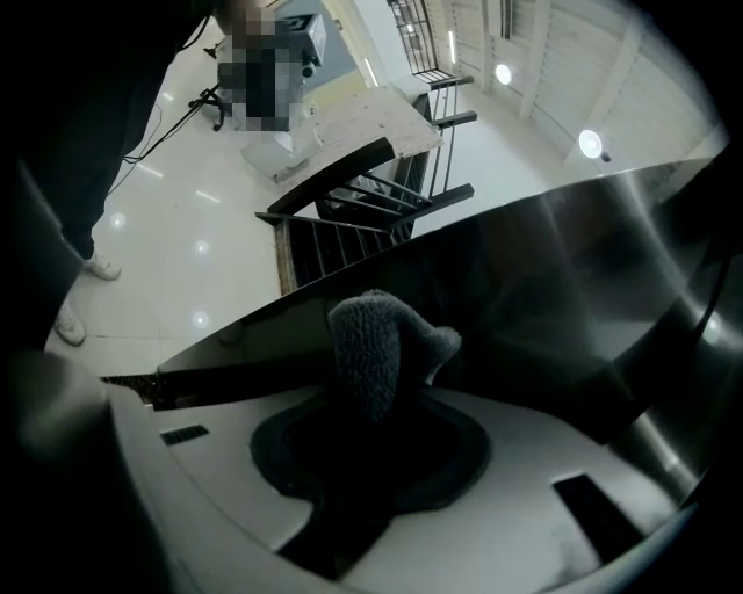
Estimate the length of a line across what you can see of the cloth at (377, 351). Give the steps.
Physical span ≈ 5.9 cm
Endpoints: (341, 395), (413, 308)
Span in the image = √((413 - 341)² + (395 - 308)²) = 113 px
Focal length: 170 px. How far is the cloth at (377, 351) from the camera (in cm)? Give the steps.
Depth = focal length · physical span / span in the image = 170 · 5.9 / 113 = 8.9 cm
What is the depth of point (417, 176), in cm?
234.0
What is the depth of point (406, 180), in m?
2.298
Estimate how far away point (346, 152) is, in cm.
148.1
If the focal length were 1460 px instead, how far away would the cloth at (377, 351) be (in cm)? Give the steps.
Depth = focal length · physical span / span in the image = 1460 · 5.9 / 113 = 76.2 cm
